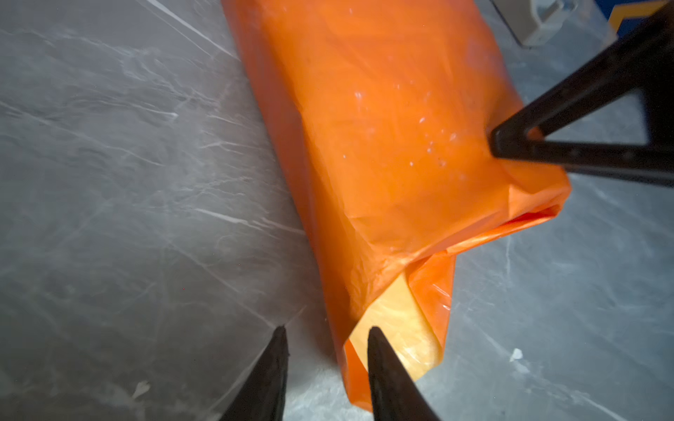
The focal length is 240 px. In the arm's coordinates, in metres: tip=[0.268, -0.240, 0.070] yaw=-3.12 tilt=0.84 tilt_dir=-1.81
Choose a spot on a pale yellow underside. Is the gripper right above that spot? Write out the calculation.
Pale yellow underside: at (394, 313)
Going straight down, the gripper lands at: (300, 325)
Error right in the image ≈ 0.065 m
Error up in the image ≈ 0.006 m
Image right, in the arm's axes = (cos(yaw), sin(yaw)) = (cos(-3.12), sin(-3.12)) = (-1.000, -0.022)
Image up, in the arm's axes = (-sin(yaw), cos(yaw)) = (0.022, -1.000)
Move = error right * image right + error up * image up = 0.065 * (-1.000, -0.022) + 0.006 * (0.022, -1.000) = (-0.065, -0.007) m
Goal = tip + move = (0.268, -0.240) + (-0.065, -0.007) = (0.203, -0.247) m
Distance to move = sqrt((-0.065)^2 + (-0.007)^2) = 0.065 m
Lined up (within 0.02 m)? 0.065 >= 0.02, so no
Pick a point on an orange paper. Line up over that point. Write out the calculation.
Orange paper: at (380, 82)
Going straight down, the gripper lands at: (300, 325)
Error right in the image ≈ 0.021 m
Error up in the image ≈ 0.109 m
Image right, in the arm's axes = (cos(yaw), sin(yaw)) = (cos(-3.12), sin(-3.12)) = (-1.000, -0.022)
Image up, in the arm's axes = (-sin(yaw), cos(yaw)) = (0.022, -1.000)
Move = error right * image right + error up * image up = 0.021 * (-1.000, -0.022) + 0.109 * (0.022, -1.000) = (-0.019, -0.109) m
Goal = tip + move = (0.268, -0.240) + (-0.019, -0.109) = (0.249, -0.349) m
Distance to move = sqrt((-0.019)^2 + (-0.109)^2) = 0.111 m
Lined up before moving (within 0.02 m)? 0.111 >= 0.02, so no
